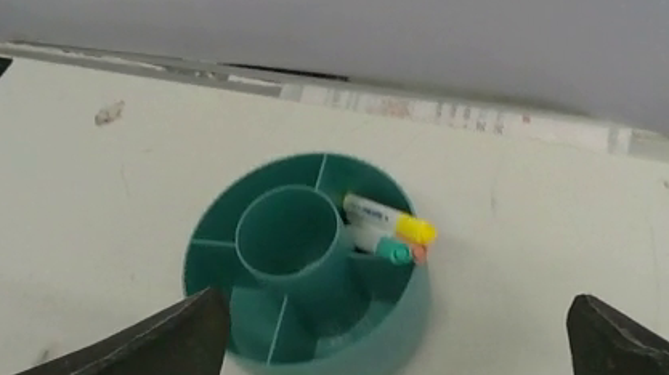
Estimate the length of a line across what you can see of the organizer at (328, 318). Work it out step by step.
Actual span ≈ 16.2 cm
Edge pixels: (245, 176), (393, 372)
Span in the image = √((393 − 245)² + (372 − 176)²) = 246 px
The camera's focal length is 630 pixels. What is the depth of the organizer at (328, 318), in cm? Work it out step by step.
Depth = focal length × actual span ÷ span in the image = 630 × 16.2 ÷ 246 = 41.5 cm
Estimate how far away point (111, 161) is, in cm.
56.9
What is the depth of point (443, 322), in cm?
45.1
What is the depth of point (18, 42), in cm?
69.5
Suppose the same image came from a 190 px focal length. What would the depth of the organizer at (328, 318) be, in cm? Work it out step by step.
Depth = focal length × actual span ÷ span in the image = 190 × 16.2 ÷ 246 = 12.5 cm
